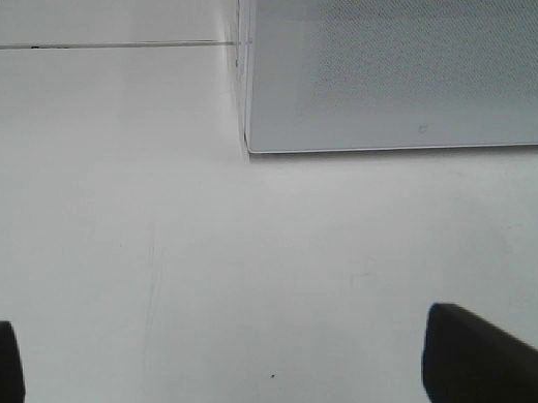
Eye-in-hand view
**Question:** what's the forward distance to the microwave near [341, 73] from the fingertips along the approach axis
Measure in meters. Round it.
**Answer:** Roughly 0.37 meters.

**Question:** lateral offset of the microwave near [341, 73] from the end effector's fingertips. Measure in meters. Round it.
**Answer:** About 0.11 meters to the right.

